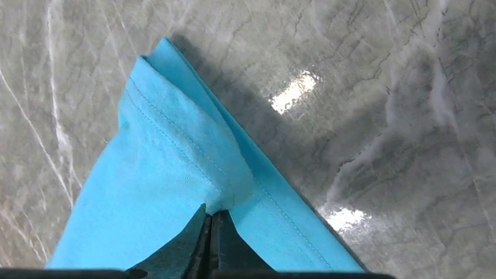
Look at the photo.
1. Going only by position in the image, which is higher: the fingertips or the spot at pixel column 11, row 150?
the spot at pixel column 11, row 150
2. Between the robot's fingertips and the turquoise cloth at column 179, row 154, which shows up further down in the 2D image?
the robot's fingertips
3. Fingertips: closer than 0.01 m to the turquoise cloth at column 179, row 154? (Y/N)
N
